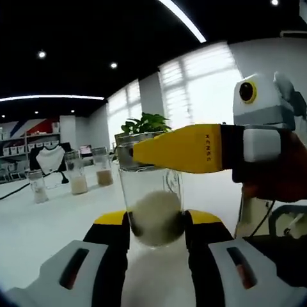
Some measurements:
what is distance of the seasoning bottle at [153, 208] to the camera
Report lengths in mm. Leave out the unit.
92
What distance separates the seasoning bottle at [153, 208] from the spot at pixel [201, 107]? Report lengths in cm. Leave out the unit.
248.1
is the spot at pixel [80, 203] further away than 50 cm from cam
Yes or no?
no
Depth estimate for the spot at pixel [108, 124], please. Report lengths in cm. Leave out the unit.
420.0
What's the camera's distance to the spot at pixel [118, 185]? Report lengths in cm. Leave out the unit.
40.1
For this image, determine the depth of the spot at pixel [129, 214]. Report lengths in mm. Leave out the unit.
101
